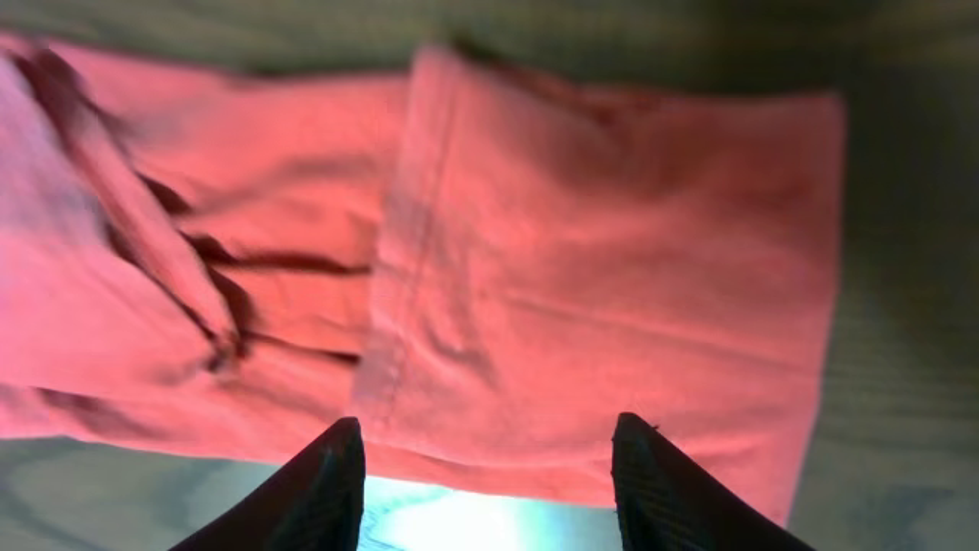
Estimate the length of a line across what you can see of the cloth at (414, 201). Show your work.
True size ~ 18.8 cm
Opposite edges: (383, 474), (433, 47)
Apparent size = sqrt((433 - 383)**2 + (474 - 47)**2) = 430 px
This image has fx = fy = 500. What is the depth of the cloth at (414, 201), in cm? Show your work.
Distance from the camera = focal length * true size / apparent size = 500 * 18.8 / 430 = 21.9 cm
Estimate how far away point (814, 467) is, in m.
0.214
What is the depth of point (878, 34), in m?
0.203
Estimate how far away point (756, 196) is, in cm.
20.9
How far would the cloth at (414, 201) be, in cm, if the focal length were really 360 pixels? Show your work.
Distance from the camera = focal length * true size / apparent size = 360 * 18.8 / 430 = 15.7 cm
